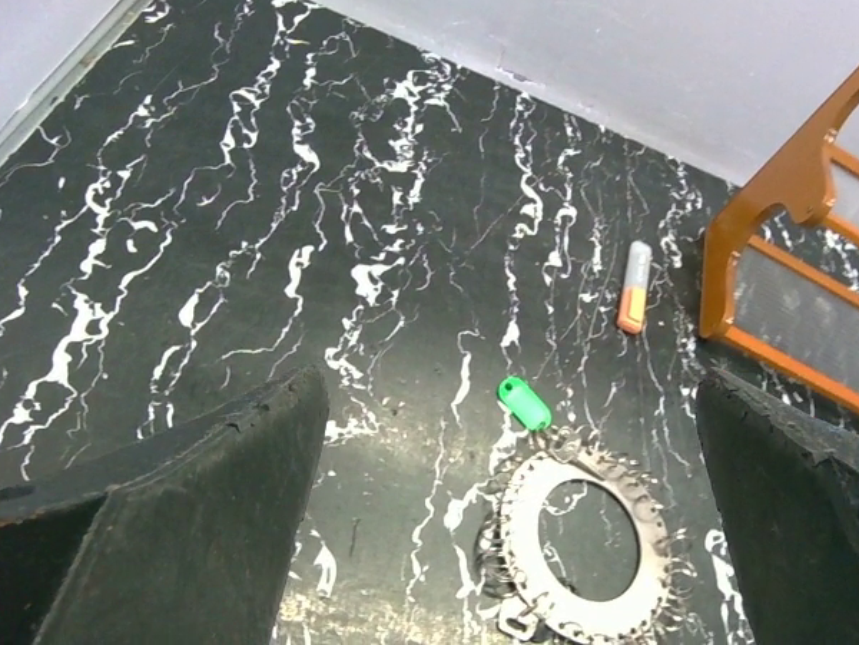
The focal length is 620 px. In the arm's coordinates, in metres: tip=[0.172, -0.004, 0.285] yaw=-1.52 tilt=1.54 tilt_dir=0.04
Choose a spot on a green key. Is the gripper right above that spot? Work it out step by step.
Green key: at (516, 393)
Where the gripper would land: (315, 613)
Gap right in the image ≈ 0.121 m
Gap up in the image ≈ 0.168 m
Image right, in the arm's axes = (cos(yaw), sin(yaw)) = (cos(-1.52), sin(-1.52)) = (0.051, -0.999)
Image up, in the arm's axes = (-sin(yaw), cos(yaw)) = (0.999, 0.051)
Move = gap right × image right + gap up × image up = 0.121 × (0.051, -0.999) + 0.168 × (0.999, 0.051) = (0.174, -0.112) m
Goal = tip + move = (0.172, -0.004) + (0.174, -0.112) = (0.346, -0.116) m
Distance to move = √(0.174² + (-0.112)²) = 0.207 m
Lined up (within 0.02 m)? 0.207 ≥ 0.02, so no
